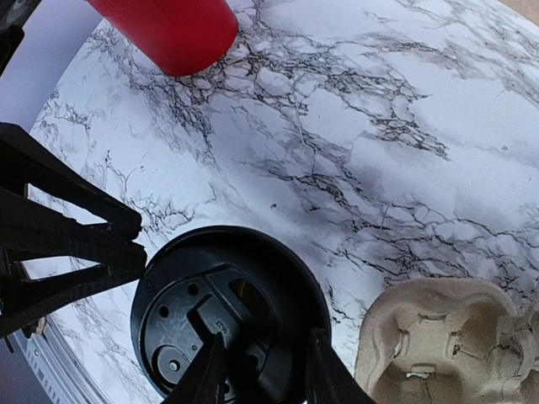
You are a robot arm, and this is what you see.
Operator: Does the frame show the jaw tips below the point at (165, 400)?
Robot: No.
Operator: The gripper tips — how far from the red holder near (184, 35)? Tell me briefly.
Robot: 257mm from the fingertips.
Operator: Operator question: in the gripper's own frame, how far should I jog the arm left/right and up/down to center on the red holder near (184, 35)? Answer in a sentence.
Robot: It's 73mm to the left and 121mm up in the gripper's frame.
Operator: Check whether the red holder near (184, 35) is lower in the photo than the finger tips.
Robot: No.
